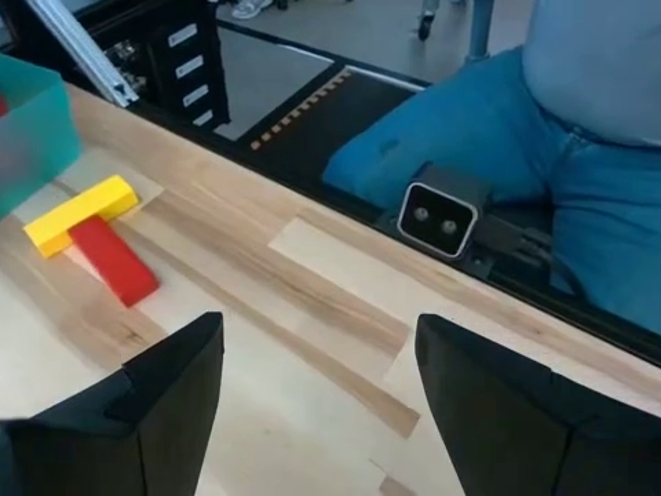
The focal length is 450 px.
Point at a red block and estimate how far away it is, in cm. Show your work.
Pixel: (124, 270)
Endpoints: (98, 272), (127, 246)
Apparent size = √((127 - 98)² + (272 - 246)²) = 39 px
Real size ≈ 2.4 cm
Distance = focal length × real size / apparent size = 450 × 2.4 / 39 = 27.7 cm
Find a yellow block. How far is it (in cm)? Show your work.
Pixel: (108, 199)
Endpoints: (35, 243), (129, 186)
Apparent size = √((129 - 35)² + (243 - 186)²) = 110 px
Real size ≈ 7.5 cm
Distance = focal length × real size / apparent size = 450 × 7.5 / 110 = 30.7 cm
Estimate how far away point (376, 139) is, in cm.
76.0
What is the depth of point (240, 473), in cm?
21.6
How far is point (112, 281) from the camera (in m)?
0.277
